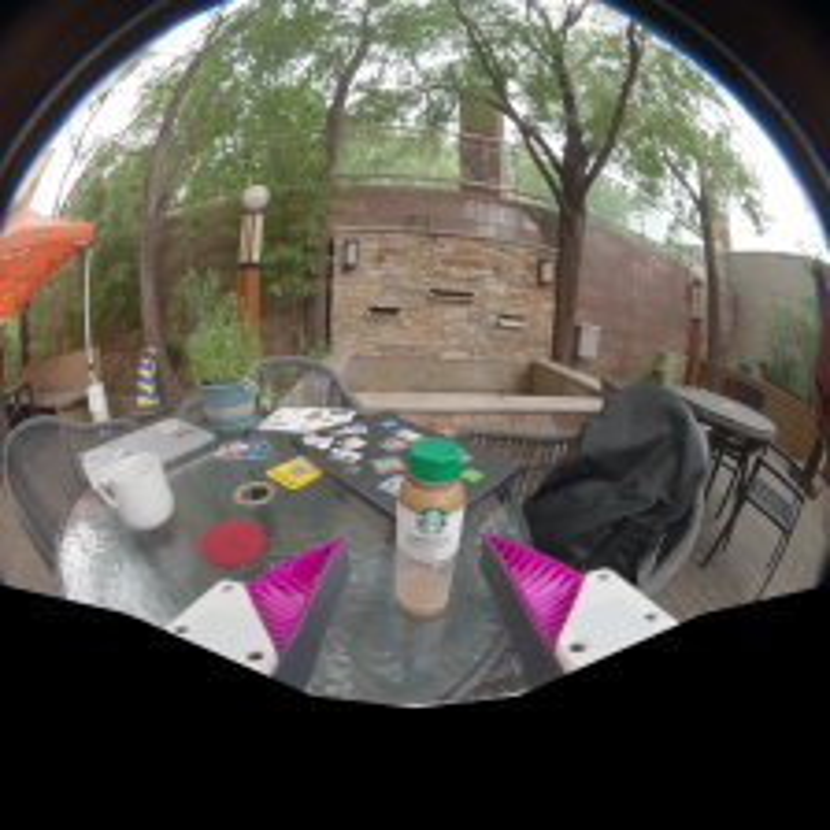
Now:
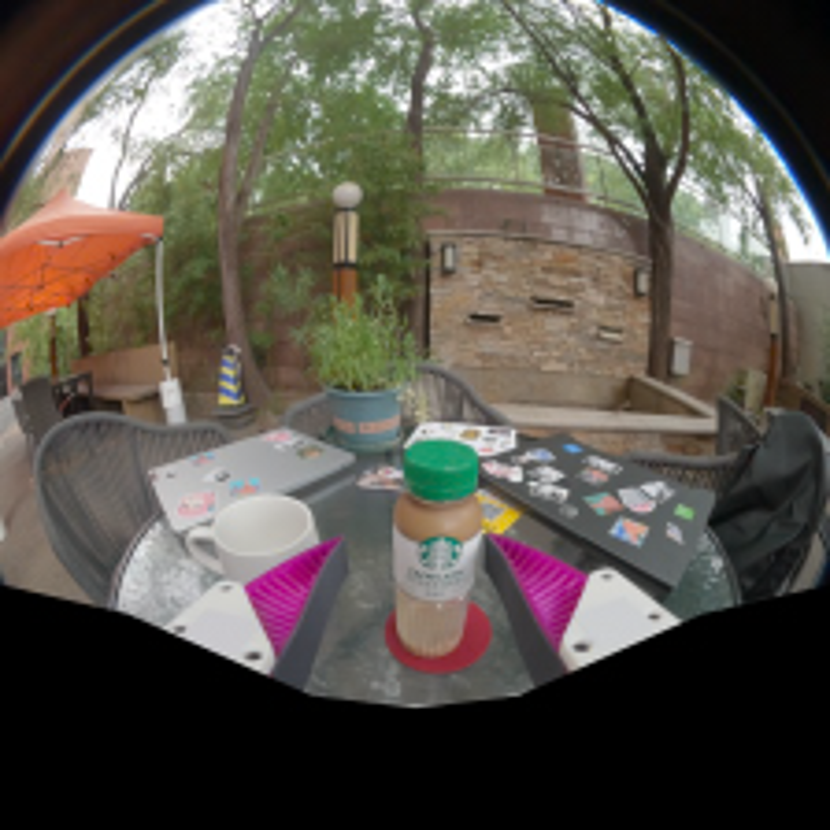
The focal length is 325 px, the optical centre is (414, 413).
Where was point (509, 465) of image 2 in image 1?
[325, 437]
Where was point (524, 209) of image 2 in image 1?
[430, 204]
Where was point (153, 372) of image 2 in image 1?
[81, 377]
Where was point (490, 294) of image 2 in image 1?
[390, 287]
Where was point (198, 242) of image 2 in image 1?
[122, 246]
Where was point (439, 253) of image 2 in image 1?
[341, 250]
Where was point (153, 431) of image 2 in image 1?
[83, 429]
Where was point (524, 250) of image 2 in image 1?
[424, 244]
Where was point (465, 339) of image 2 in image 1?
[364, 331]
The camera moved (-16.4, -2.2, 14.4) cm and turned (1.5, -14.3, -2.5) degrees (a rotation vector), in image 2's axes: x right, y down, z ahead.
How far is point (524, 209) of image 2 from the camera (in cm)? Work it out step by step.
Match in image 1: (430, 204)
Lens distortion: too large to triangulate
Depth ≈ 285.5 cm
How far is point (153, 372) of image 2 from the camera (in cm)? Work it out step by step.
Match in image 1: (81, 377)
Lens distortion: too large to triangulate
Depth ≈ 249.9 cm
